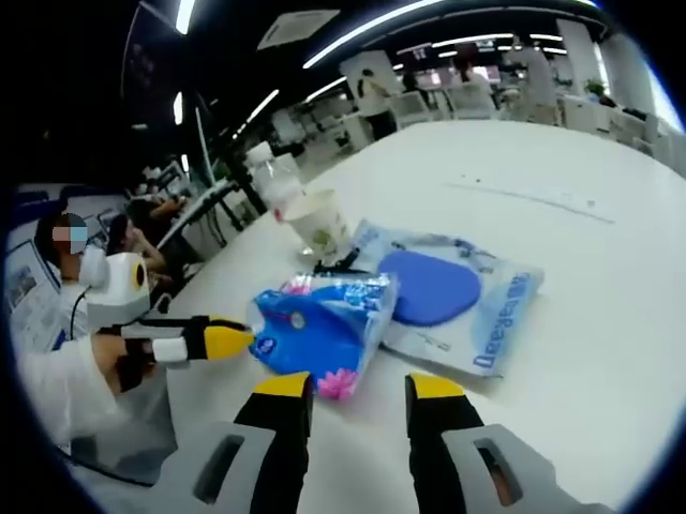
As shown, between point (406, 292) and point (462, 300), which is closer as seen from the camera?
point (462, 300)

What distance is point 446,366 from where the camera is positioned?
0.487ft

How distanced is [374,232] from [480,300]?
150mm

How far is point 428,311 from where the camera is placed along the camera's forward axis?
0.176 m

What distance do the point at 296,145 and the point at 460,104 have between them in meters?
3.600

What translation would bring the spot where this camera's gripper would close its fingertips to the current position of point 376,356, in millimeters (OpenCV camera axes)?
(7, 19, 51)

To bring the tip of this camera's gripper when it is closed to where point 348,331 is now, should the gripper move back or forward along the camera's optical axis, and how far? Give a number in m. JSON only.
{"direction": "forward", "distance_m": 0.037}

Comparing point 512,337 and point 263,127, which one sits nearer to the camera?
point 512,337

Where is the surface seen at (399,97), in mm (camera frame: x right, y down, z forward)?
(531, -2003, 2096)

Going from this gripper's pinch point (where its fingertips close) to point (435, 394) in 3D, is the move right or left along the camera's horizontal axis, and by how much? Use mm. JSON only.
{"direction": "right", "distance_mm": 26}

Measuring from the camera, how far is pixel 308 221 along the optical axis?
0.829 ft

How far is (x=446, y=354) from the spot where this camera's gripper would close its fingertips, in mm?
55

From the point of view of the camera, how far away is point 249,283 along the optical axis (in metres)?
0.355

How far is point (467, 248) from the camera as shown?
208 mm

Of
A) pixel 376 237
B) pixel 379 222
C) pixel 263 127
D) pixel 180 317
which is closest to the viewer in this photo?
pixel 376 237

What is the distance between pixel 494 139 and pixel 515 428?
0.632m

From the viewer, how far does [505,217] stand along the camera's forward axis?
23.6 centimetres

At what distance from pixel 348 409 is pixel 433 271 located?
0.468 feet

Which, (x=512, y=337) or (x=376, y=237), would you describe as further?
(x=376, y=237)

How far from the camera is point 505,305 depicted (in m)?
0.139

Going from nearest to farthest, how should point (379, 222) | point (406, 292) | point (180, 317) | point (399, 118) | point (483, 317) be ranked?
point (483, 317) < point (406, 292) < point (379, 222) < point (180, 317) < point (399, 118)

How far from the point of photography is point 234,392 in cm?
19.7

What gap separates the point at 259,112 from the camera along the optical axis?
373.3cm

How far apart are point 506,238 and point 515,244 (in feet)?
0.049

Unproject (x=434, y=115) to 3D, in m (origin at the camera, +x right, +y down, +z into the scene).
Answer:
(1.021, -1.939, 2.281)

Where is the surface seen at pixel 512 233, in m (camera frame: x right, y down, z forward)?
(0.182, -0.038, 0.213)

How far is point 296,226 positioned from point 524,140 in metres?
0.593
